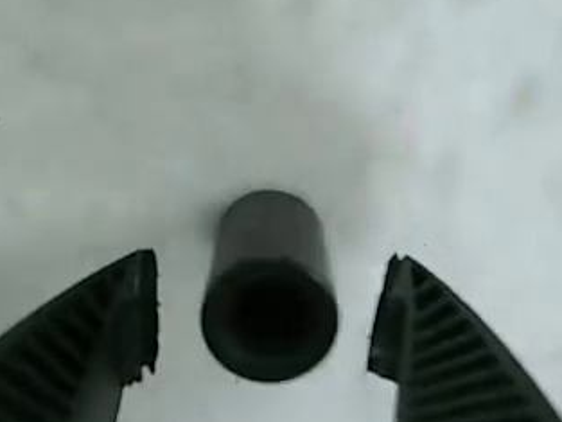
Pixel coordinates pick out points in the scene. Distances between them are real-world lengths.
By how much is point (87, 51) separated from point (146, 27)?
13 mm

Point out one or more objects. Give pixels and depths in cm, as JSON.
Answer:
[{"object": "black sleeve", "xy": [270, 290], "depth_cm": 13.3}]

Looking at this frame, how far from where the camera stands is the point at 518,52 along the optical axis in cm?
15.4

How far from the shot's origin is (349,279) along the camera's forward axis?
0.167m

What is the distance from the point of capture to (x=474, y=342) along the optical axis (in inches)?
4.46

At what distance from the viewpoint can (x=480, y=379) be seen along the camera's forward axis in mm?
106

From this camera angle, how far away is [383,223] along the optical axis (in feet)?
0.537

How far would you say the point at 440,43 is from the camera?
154 mm

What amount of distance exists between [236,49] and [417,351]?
0.232 feet

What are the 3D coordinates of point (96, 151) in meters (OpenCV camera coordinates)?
(-0.037, -0.012, 0.160)

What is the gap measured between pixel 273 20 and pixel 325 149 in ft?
0.089

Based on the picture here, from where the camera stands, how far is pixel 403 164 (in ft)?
0.526

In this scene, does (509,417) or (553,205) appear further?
(553,205)

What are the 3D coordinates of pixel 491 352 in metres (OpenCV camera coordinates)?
(0.028, 0.019, 0.111)

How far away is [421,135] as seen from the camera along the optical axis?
15.9cm

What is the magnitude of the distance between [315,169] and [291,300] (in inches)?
1.41

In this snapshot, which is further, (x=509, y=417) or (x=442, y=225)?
(x=442, y=225)

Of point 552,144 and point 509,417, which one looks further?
point 552,144
